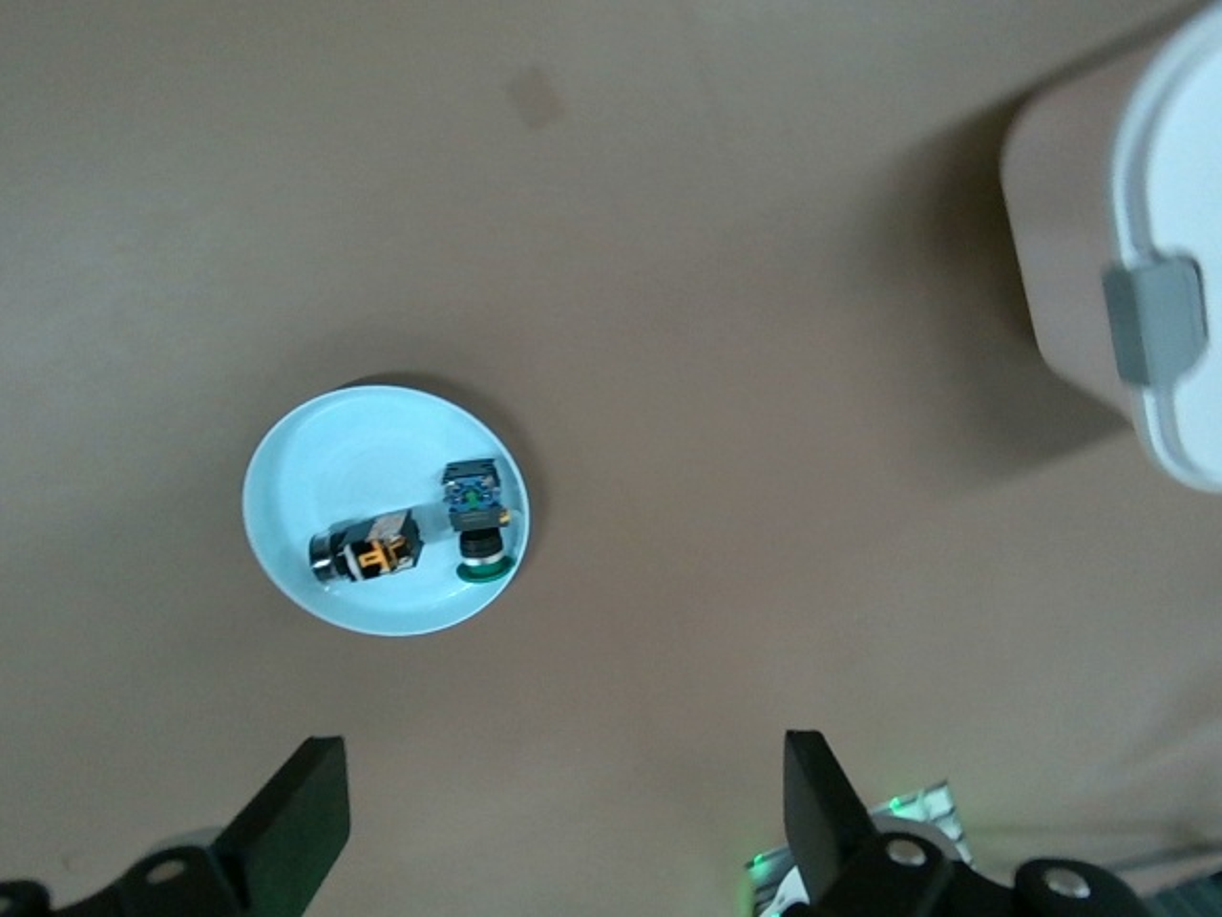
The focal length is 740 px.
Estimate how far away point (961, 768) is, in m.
0.655
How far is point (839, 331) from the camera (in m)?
0.491
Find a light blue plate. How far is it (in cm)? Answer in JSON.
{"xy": [358, 453], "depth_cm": 49.0}
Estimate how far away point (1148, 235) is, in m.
0.329
